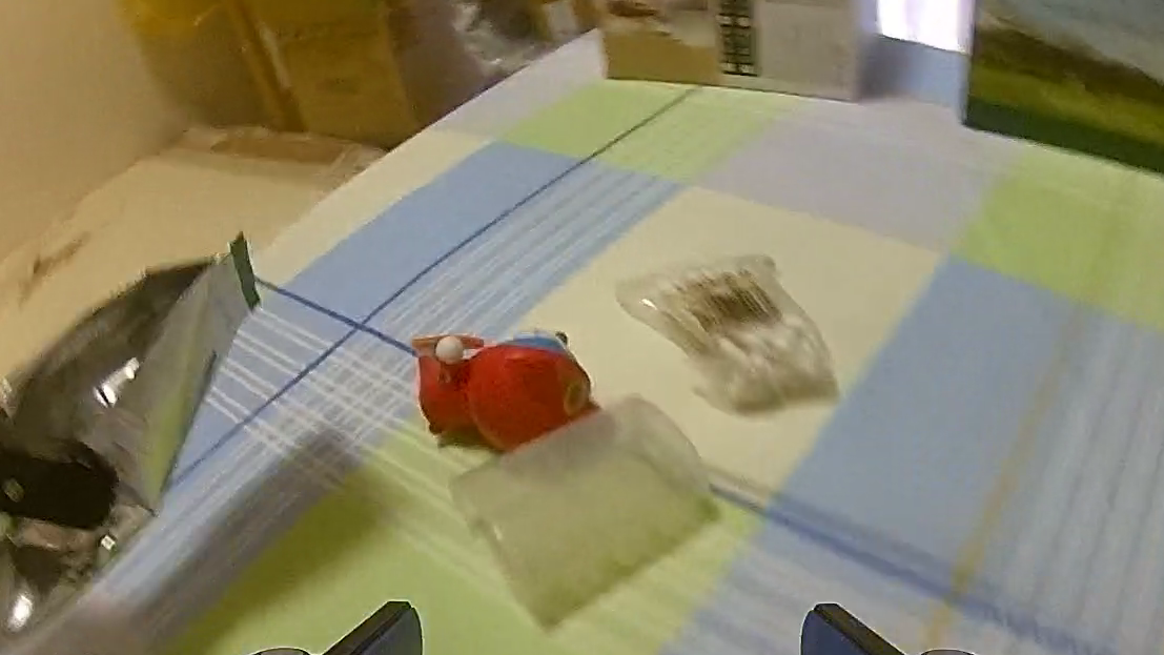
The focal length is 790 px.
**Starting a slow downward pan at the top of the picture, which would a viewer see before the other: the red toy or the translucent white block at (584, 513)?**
The red toy.

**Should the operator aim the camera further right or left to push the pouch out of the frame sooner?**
Right.

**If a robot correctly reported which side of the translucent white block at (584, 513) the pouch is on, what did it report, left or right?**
Left.

